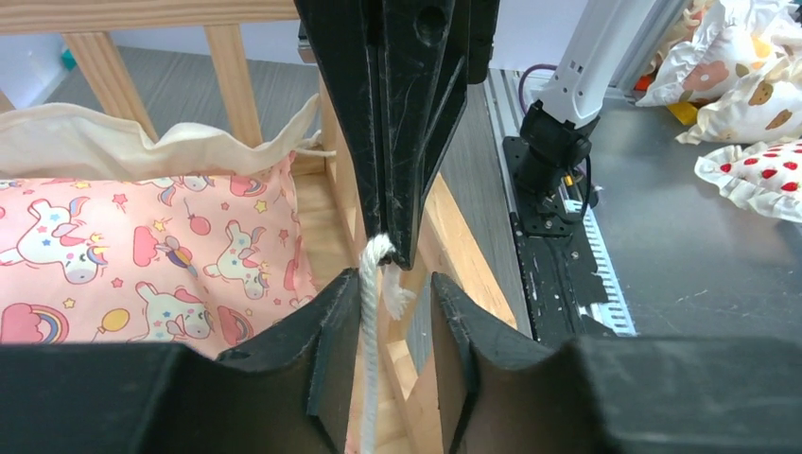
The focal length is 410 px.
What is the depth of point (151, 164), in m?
0.35
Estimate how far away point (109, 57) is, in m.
0.30
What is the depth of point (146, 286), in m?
0.28
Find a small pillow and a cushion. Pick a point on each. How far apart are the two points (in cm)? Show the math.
Small pillow: pixel (756, 174), depth ≈ 62.2 cm
Cushion: pixel (741, 32), depth ≈ 63.8 cm
Difference across the image ≈ 22.6 cm
Depth difference = 63.8 - 62.2 = 1.6 cm
Distance = sqrt(difference across the image^2 + depth difference^2) = sqrt(22.6^2 + 1.6^2) = 22.7 cm
